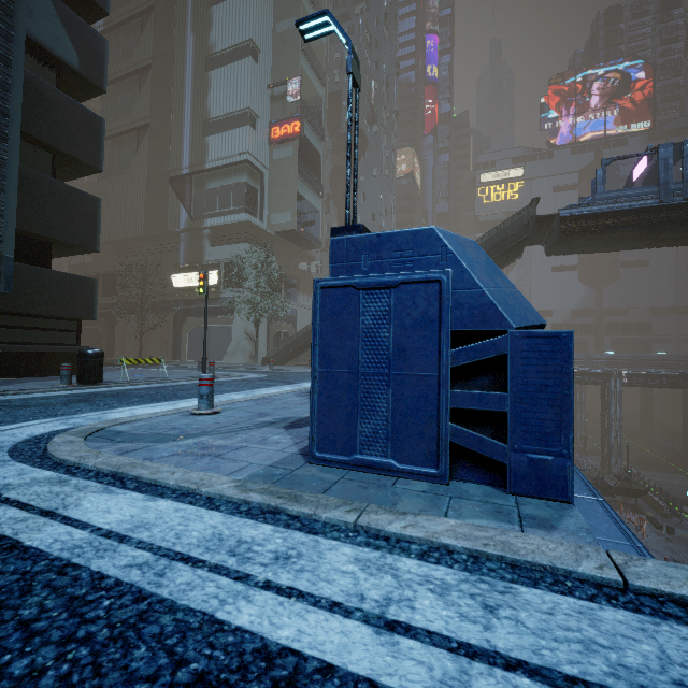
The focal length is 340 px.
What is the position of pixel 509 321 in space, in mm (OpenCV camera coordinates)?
(1192, -159, 2484)

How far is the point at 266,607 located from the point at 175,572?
0.48 meters

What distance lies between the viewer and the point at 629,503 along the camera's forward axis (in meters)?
31.5

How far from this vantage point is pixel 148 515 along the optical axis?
6.64ft

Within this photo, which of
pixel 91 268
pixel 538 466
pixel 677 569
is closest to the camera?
pixel 677 569

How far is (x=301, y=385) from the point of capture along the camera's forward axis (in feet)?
34.7

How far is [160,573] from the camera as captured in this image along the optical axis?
150 cm

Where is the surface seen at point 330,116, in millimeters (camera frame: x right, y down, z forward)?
(-1925, -32572, 49281)

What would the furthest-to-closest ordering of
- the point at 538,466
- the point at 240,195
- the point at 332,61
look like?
the point at 332,61 → the point at 240,195 → the point at 538,466

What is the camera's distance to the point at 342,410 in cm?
293

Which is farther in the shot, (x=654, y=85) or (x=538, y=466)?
(x=654, y=85)

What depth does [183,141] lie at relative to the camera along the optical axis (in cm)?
3200

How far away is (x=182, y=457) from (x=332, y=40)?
6455cm

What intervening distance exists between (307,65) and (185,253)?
2185cm

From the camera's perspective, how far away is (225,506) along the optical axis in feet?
7.27

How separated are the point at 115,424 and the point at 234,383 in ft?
21.0

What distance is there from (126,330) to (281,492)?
38.2 metres

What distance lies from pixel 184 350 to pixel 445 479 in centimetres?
3233

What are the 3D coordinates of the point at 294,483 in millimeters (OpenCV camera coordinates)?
(-375, 1043, 2578)

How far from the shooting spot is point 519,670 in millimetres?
1071

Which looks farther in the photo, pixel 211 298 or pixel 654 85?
pixel 654 85

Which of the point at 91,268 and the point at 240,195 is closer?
the point at 240,195

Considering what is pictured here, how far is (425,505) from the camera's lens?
224cm
